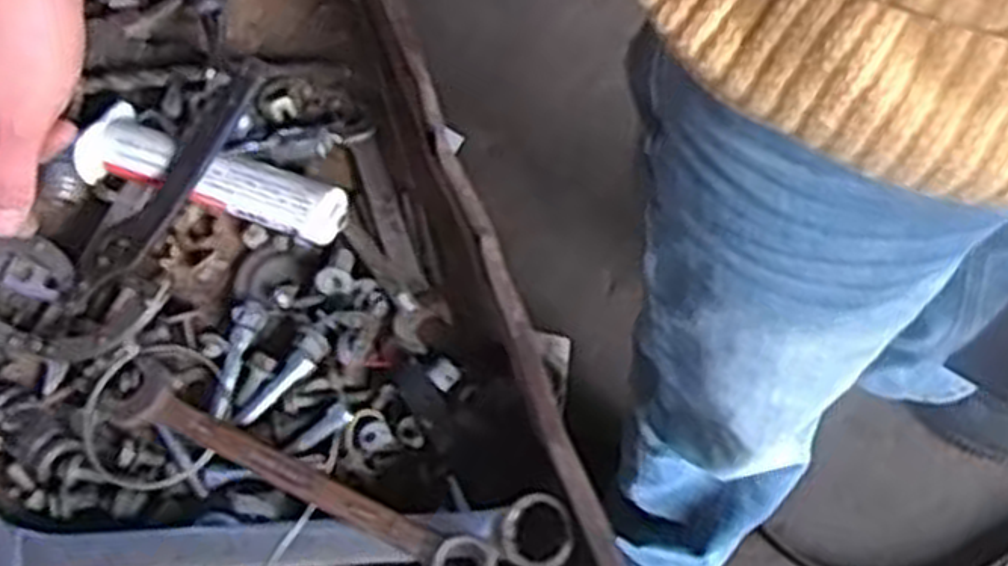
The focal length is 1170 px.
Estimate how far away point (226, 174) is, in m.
0.606
